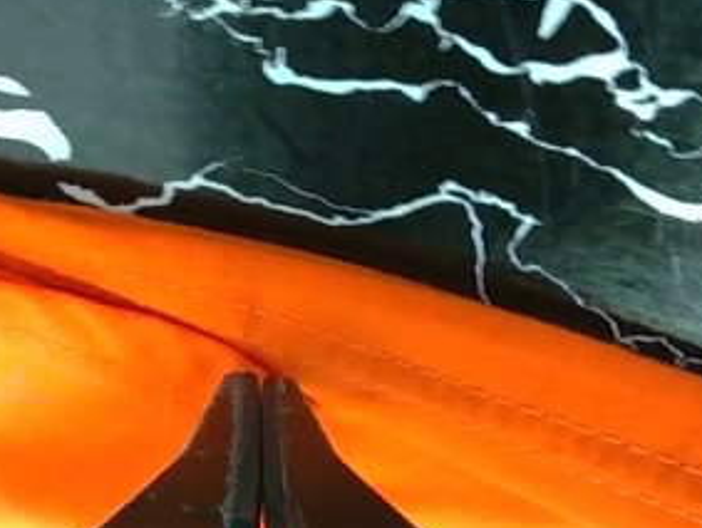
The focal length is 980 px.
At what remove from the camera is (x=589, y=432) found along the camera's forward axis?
136 mm

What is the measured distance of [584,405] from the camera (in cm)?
13.6

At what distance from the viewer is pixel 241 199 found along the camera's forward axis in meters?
0.145

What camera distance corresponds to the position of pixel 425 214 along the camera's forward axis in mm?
137

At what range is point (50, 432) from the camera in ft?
0.563

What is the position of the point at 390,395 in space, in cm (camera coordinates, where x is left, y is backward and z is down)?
(-0.6, -14.2, 1.9)

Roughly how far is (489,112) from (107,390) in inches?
3.14

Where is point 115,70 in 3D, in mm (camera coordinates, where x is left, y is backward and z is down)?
(34, -139, -28)

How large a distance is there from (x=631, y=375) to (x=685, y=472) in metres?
0.015

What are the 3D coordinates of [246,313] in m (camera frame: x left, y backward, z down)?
(0.016, -0.144, 0.007)

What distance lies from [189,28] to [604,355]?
72mm

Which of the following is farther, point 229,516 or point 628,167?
point 628,167

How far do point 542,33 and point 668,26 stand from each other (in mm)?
14

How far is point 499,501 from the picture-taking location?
0.500 ft

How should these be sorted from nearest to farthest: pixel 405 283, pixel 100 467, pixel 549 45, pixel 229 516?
pixel 229 516
pixel 549 45
pixel 405 283
pixel 100 467

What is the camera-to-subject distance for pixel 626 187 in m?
0.126

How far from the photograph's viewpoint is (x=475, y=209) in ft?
0.442

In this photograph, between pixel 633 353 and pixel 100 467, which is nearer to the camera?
pixel 633 353

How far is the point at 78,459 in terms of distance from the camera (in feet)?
0.564

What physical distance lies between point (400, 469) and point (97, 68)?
77mm

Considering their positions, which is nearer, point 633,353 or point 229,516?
point 229,516

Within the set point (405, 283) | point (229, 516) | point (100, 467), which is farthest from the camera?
point (100, 467)
